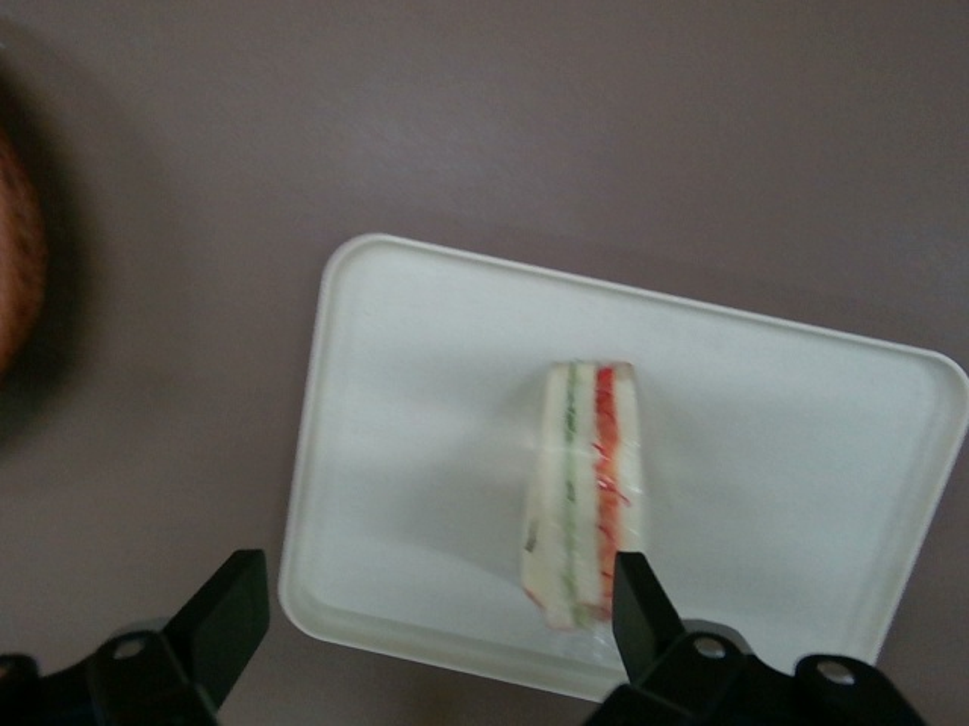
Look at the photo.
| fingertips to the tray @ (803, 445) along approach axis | 0.183 metres |
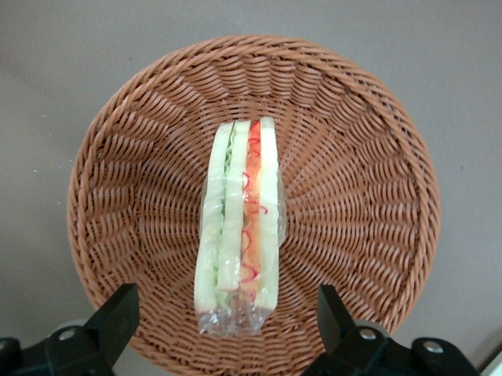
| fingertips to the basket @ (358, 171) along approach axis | 0.120 metres |
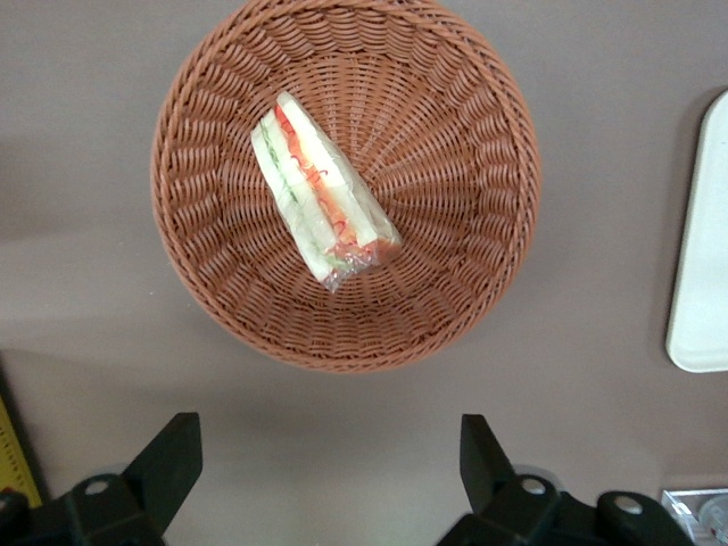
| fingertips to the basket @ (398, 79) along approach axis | 0.209 metres |
